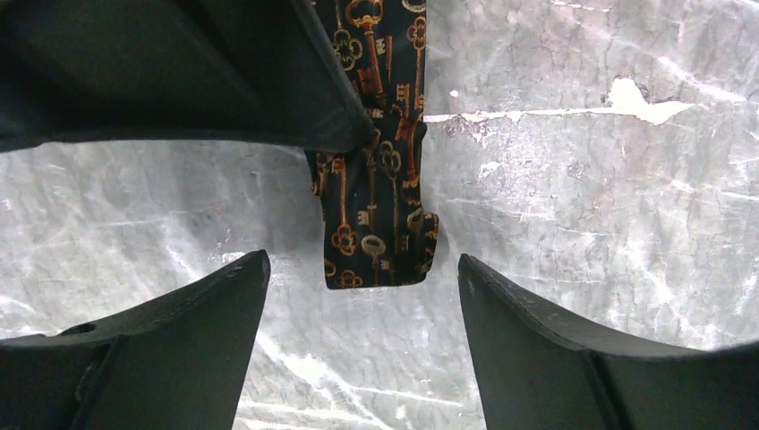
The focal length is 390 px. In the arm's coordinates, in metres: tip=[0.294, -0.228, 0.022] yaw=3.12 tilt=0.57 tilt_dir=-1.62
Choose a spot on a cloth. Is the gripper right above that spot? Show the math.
Cloth: at (380, 227)
Where the gripper would land: (362, 262)
Error right in the picture ≈ 0.008 m
Error up in the picture ≈ 0.016 m
Picture right, in the arm's axes = (cos(yaw), sin(yaw)) = (cos(3.12), sin(3.12)) = (-1.000, 0.022)
Picture up, in the arm's axes = (-sin(yaw), cos(yaw)) = (-0.022, -1.000)
Move = error right × picture right + error up × picture up = 0.008 × (-1.000, 0.022) + 0.016 × (-0.022, -1.000) = (-0.008, -0.016) m
Target = tip + move = (0.294, -0.228) + (-0.008, -0.016) = (0.286, -0.244) m
Length of the move = √((-0.008)² + (-0.016)²) = 0.018 m
Lined up (within 0.02 m)? 0.018 < 0.02, so yes
